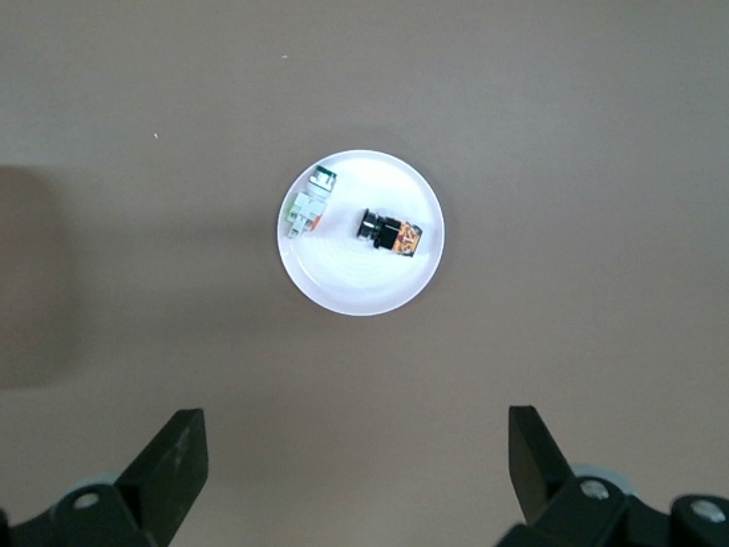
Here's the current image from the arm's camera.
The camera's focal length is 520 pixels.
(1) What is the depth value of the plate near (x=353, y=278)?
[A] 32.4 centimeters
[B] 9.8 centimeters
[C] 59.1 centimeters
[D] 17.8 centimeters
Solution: [C] 59.1 centimeters
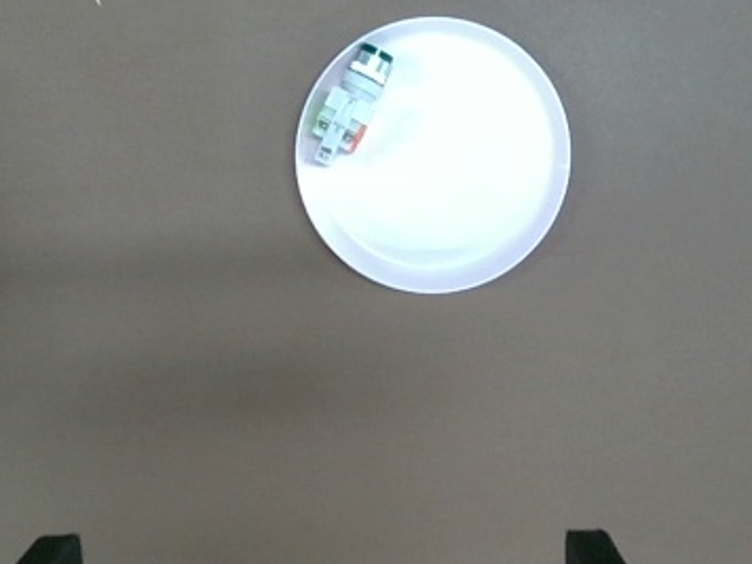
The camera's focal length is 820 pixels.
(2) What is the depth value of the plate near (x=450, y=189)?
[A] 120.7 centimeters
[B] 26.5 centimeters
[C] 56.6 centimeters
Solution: [C] 56.6 centimeters
